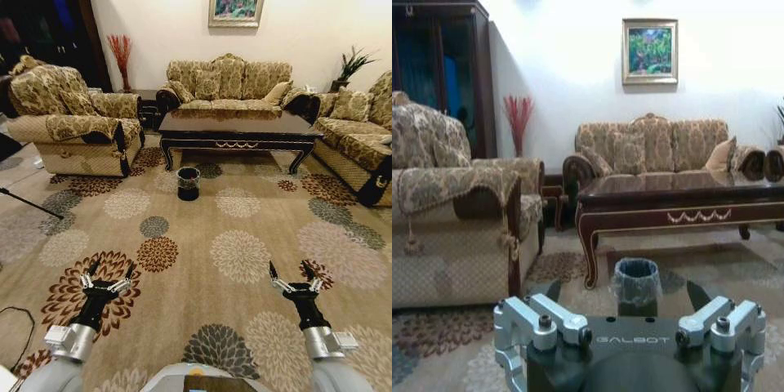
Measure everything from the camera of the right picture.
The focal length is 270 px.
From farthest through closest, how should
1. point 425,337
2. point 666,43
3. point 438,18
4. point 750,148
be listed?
point 666,43
point 438,18
point 750,148
point 425,337

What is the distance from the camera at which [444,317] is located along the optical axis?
63.88 inches

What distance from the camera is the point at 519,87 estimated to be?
3632 millimetres

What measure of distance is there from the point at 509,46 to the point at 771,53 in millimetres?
3572

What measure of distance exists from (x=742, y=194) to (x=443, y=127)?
7.107 ft

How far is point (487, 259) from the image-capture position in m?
1.592

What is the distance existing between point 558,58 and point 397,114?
2313 mm

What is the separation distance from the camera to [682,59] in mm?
3498

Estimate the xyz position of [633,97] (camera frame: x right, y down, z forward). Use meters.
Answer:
(0.640, -1.021, 3.586)

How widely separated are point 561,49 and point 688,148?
1.949 metres

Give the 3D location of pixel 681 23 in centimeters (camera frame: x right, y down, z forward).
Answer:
(126.2, -174.0, 344.6)

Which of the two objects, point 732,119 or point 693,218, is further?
point 732,119

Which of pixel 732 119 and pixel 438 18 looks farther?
pixel 732 119

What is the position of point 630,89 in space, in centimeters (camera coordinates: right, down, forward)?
(58.2, -110.1, 357.8)

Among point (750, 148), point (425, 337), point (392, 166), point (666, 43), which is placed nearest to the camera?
point (425, 337)

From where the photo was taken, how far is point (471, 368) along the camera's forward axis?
1.234 m

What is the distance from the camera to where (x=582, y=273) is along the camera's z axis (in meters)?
2.028

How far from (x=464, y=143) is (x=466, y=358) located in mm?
1411

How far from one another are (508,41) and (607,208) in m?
2.696

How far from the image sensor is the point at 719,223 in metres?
1.725

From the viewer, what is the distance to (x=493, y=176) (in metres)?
1.425

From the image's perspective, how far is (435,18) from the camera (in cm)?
318.8

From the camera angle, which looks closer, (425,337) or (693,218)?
(425,337)
